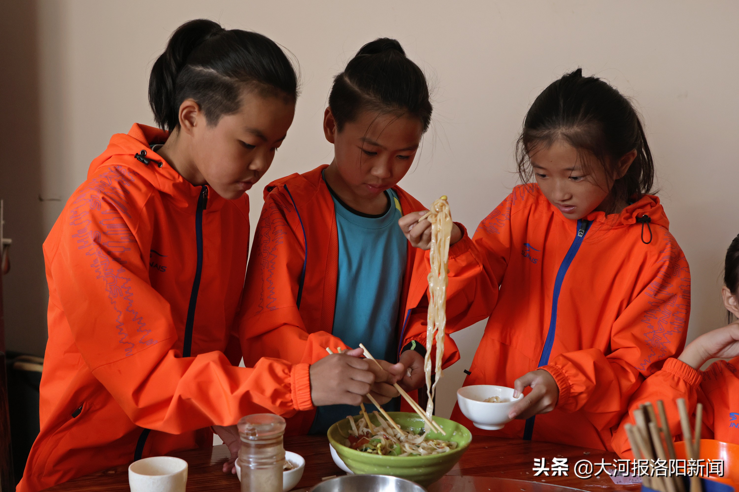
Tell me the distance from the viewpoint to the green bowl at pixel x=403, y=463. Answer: 4.0 ft
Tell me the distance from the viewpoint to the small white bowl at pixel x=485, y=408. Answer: 4.6 ft
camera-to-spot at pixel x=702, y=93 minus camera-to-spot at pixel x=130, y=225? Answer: 2.0 ft
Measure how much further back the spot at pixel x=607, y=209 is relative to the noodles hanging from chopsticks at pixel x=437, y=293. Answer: 0.9 ft
